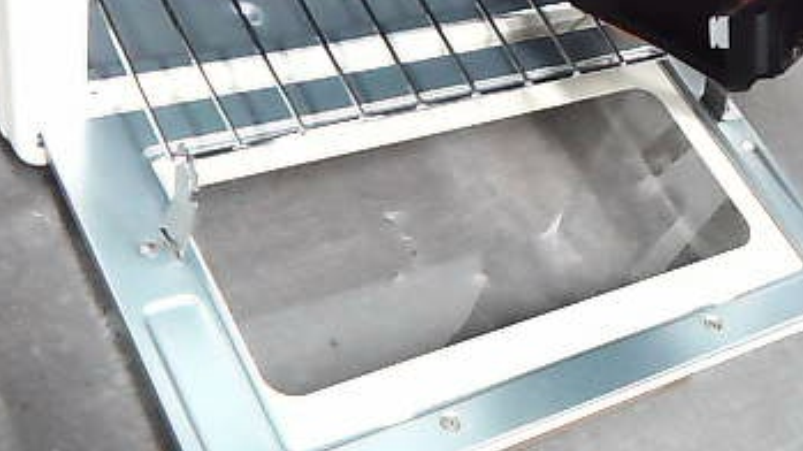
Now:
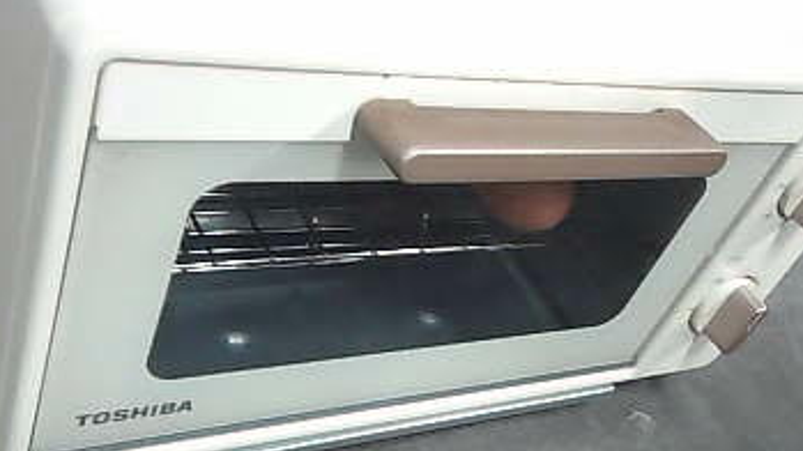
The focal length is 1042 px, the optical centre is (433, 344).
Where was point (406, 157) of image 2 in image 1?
out of view
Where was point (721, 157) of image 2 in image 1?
out of view
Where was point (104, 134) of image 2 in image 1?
out of view
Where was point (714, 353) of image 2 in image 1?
hidden
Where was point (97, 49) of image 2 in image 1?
out of view
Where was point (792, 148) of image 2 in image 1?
out of view
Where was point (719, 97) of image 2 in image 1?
out of view
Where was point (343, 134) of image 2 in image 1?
out of view
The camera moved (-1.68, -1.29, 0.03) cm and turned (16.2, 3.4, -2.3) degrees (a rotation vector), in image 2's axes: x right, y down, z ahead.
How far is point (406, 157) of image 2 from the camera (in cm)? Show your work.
Match in image 1: out of view, so can't triangulate
Estimated depth: about 28.6 cm
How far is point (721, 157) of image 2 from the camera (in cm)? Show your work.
Match in image 1: out of view, so can't triangulate
Estimated depth: about 36.2 cm
